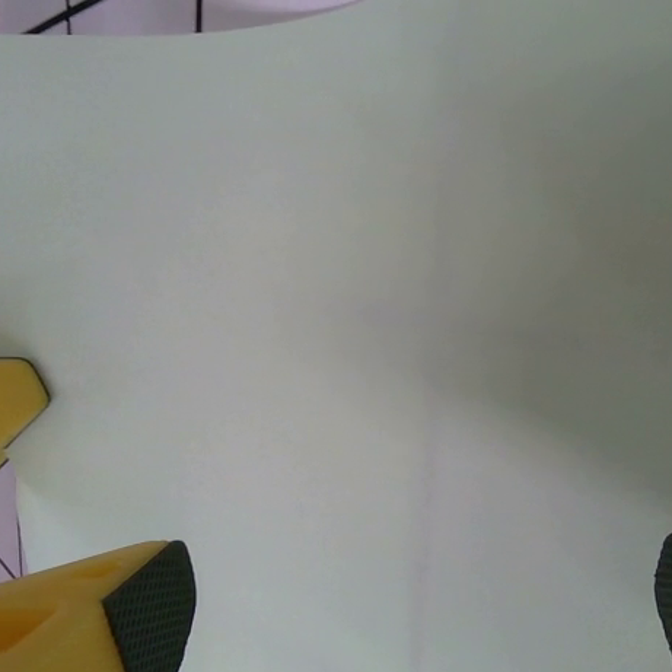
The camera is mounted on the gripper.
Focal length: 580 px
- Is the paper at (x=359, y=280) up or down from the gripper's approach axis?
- up
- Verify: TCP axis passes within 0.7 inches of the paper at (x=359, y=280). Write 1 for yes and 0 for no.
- 0
